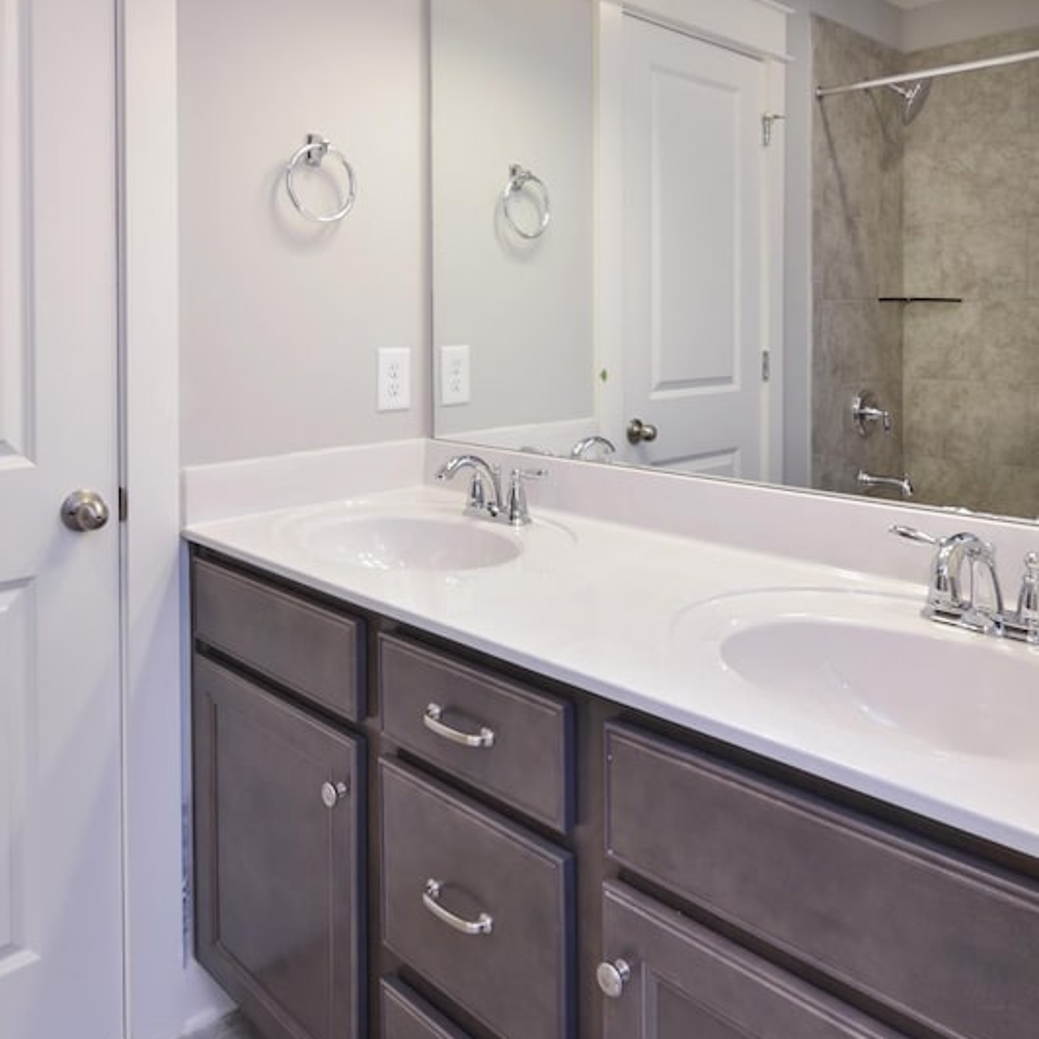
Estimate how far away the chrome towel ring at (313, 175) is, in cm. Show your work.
Edges: (317, 134), (317, 226)
True size ≈ 17.4 cm
Size in pixels = 226 - 134 = 92 px
Focal length ≈ 940 px
Distance from the camera = focal length · true size / size in pixels = 940 · 17.4 / 92 = 177.8 cm
